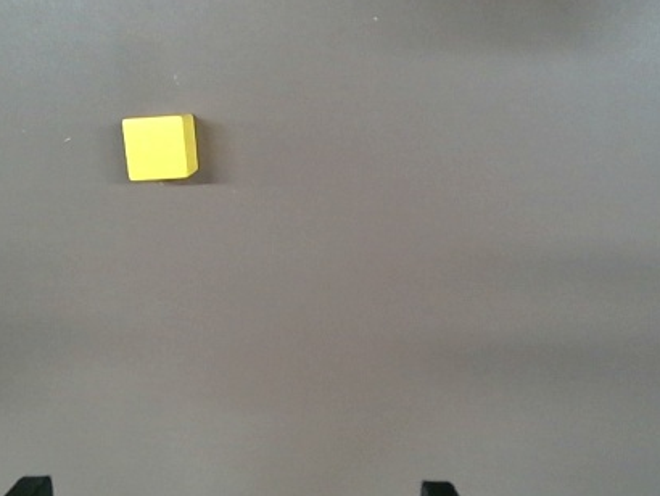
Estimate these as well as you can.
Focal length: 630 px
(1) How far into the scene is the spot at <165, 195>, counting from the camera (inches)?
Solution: 21.8 in.
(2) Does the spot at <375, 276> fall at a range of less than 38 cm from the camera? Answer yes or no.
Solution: No.
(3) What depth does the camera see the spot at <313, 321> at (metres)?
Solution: 0.585 m.
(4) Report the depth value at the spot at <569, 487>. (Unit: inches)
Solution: 25.0 in.
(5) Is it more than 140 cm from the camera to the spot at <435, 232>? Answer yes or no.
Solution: No.
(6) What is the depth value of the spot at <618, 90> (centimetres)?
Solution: 53.9 cm.
